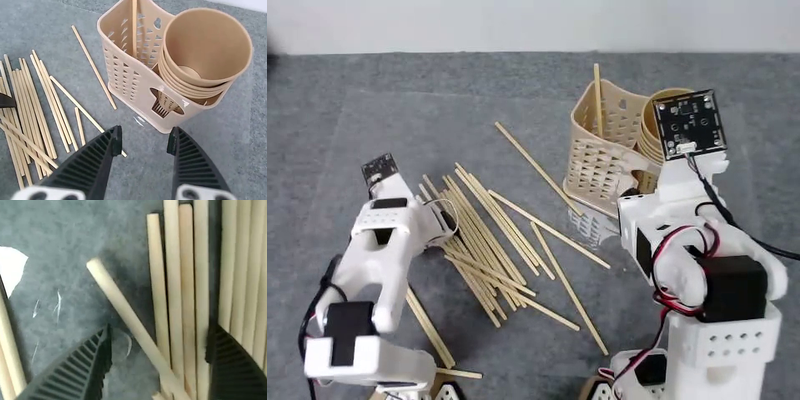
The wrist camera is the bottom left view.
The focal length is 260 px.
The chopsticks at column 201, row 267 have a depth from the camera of 11.3 cm.
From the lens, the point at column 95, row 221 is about 10.5 cm away.
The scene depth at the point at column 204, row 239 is 11.0 cm.
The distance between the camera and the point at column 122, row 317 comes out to 11.1 cm.
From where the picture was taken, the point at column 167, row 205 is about 10.4 cm away.
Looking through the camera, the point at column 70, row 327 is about 11.8 cm away.
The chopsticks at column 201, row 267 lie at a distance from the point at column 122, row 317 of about 4.1 cm.
